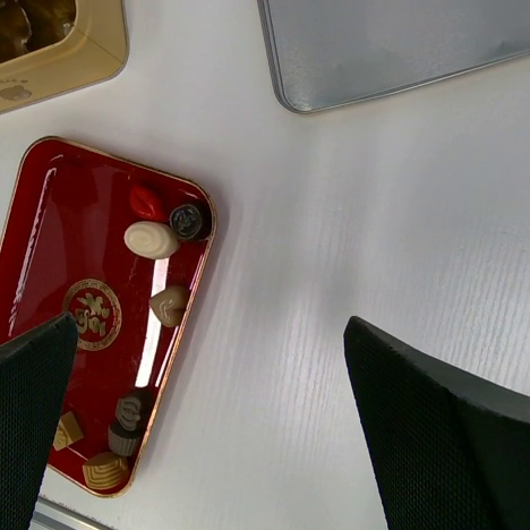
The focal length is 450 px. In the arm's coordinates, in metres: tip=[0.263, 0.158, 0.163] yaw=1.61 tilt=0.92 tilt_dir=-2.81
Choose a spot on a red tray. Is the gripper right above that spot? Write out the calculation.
Red tray: at (62, 251)
Spot straight below the gripper: (293, 299)
Offset right in the image ≈ -0.179 m
Offset up in the image ≈ 0.031 m
Image right, in the arm's axes = (cos(yaw), sin(yaw)) = (cos(1.61), sin(1.61)) = (-0.039, 0.999)
Image up, in the arm's axes = (-sin(yaw), cos(yaw)) = (-0.999, -0.039)
Move = offset right × image right + offset up × image up = -0.179 × (-0.039, 0.999) + 0.031 × (-0.999, -0.039) = (-0.024, -0.180) m
Target = tip + move = (0.263, 0.158) + (-0.024, -0.180) = (0.239, -0.022) m
Length of the move = √((-0.024)² + (-0.180)²) = 0.182 m
Lined up (within 0.02 m)? 0.182 ≥ 0.02, so no
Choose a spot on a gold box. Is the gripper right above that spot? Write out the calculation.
Gold box: at (91, 56)
Spot straight below the gripper: (293, 299)
Offset right in the image ≈ -0.125 m
Offset up in the image ≈ 0.157 m
Image right, in the arm's axes = (cos(yaw), sin(yaw)) = (cos(1.61), sin(1.61)) = (-0.039, 0.999)
Image up, in the arm's axes = (-sin(yaw), cos(yaw)) = (-0.999, -0.039)
Move = offset right × image right + offset up × image up = -0.125 × (-0.039, 0.999) + 0.157 × (-0.999, -0.039) = (-0.152, -0.131) m
Target = tip + move = (0.263, 0.158) + (-0.152, -0.131) = (0.111, 0.027) m
Length of the move = √((-0.152)² + (-0.131)²) = 0.201 m
Lined up (within 0.02 m)? 0.201 ≥ 0.02, so no
